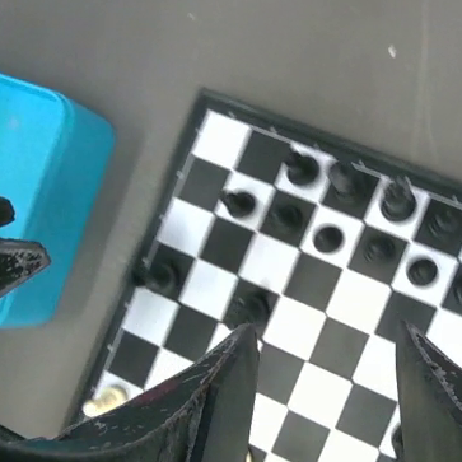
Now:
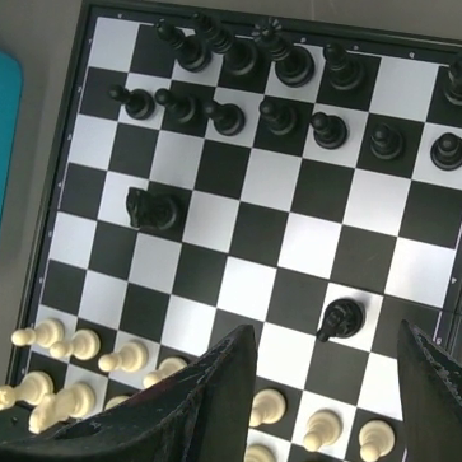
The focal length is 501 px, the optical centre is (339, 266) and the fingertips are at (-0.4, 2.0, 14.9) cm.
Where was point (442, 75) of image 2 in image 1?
out of view
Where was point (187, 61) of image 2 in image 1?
[295, 176]
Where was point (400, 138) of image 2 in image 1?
out of view
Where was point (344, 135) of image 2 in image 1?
[433, 276]
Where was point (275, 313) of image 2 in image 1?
[345, 423]
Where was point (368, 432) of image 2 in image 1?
out of view
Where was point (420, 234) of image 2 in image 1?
out of view
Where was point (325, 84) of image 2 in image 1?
[423, 227]
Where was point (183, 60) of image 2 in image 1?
[292, 174]
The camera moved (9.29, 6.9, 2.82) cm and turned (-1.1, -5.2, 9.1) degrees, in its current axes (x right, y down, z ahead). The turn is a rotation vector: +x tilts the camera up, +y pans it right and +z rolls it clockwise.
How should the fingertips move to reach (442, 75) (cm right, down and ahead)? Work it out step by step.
Same point in image 1: out of view, so can't triangulate
Depth ≈ 29.8 cm
Right of the camera = (x - centre x) * depth / focal length = (442 - 339) * 29.8 / 501 = 6.1 cm
Down from the camera = (y - centre y) * depth / focal length = (75 - 266) * 29.8 / 501 = -11.4 cm
Offset = (right, down, depth) - fingertips = (6.1, -11.4, 29.8) - (-0.4, 2.0, 14.9) = (6.5, -13.4, 14.9) cm
Would the fingertips close on that exact spot? no
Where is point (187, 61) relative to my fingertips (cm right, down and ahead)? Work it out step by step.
Same point in image 1: (295, 176)
Lens distortion: small
Corrected for the turn = (295, 176) rotated by (1.1, 5.2, -9.1) degrees = (326, 171)
Disparity in x = 326 - 187 = 139 px
Pixels from centre = 326 - 339 = -13 px
Depth = (focal length * move right - pixels from centre * move ahead) / disparity = (501 * 9.29 - (-13) * 2.82) / 139 = (4654.29 - (-36.66)) / 139 = 4690.95 / 139 = 33.7 cm
Right of the camera = (x - centre x) * depth / focal length = (187 - 339) * 33.7 / 501 = -10.2 cm
Down from the camera = (y - centre y) * depth / focal length = (61 - 266) * 33.7 / 501 = -13.8 cm
Offset = (right, down, depth) - fingertips = (-10.2, -13.8, 33.7) - (-0.4, 2.0, 14.9) = (-9.8, -15.8, 18.8) cm
Would the fingertips close on that exact spot? no
